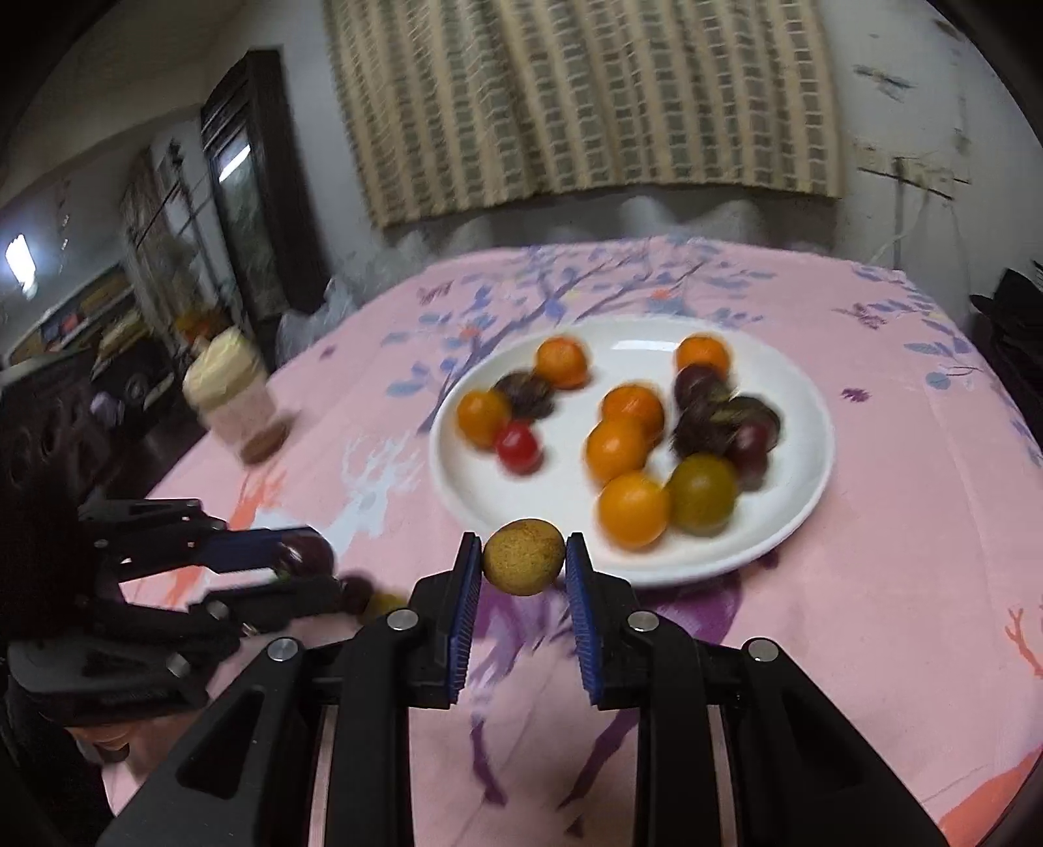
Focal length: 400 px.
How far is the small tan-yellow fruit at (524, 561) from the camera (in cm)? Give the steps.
True size ≈ 2.4 cm
Opposite edges: (524, 519), (524, 596)
Size in the image = 596 − 519 = 77 px
Depth = focal length × true size ÷ size in the image = 400 × 2.4 ÷ 77 = 12.5 cm
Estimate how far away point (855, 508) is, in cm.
17.3
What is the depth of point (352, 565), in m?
0.228
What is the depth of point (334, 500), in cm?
27.8
